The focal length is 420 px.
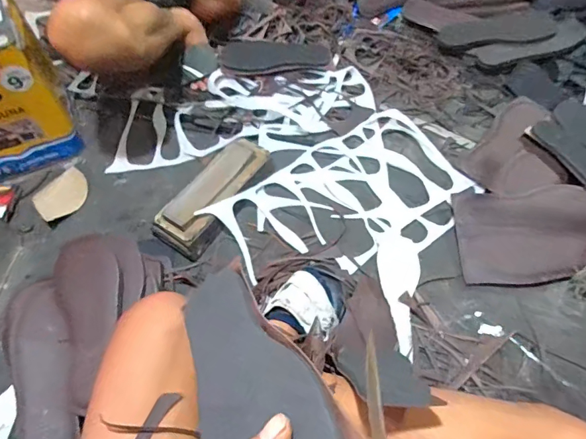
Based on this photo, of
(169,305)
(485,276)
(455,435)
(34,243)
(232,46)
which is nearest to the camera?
(455,435)

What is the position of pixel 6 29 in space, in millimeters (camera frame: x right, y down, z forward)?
(-469, -311, 695)

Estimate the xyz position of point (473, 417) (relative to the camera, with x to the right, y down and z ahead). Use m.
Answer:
(0.164, 0.181, 0.387)

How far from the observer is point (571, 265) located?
689 millimetres

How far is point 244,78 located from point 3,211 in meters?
0.550

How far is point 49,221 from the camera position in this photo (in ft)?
2.509

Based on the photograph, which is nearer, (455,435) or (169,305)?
(455,435)

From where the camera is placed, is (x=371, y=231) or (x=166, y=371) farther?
(x=371, y=231)

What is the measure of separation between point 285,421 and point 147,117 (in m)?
0.823

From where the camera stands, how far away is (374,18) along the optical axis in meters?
1.082

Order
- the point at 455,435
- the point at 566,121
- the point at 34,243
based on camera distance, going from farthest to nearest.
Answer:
the point at 566,121, the point at 34,243, the point at 455,435

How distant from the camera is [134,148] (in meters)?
0.879

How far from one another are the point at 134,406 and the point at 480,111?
0.861 meters

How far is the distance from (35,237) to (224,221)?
356 millimetres

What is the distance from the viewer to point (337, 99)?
3.054 feet

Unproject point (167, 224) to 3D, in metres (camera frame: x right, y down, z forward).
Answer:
(-0.212, 0.008, 0.720)

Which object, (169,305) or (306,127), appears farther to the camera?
(306,127)

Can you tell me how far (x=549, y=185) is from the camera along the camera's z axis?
77.0 cm

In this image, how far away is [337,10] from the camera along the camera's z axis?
107.8 cm

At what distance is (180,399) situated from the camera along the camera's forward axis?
1.314 feet

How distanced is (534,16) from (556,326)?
2.424 feet

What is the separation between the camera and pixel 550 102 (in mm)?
892

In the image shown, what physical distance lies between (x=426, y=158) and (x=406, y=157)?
0.126ft
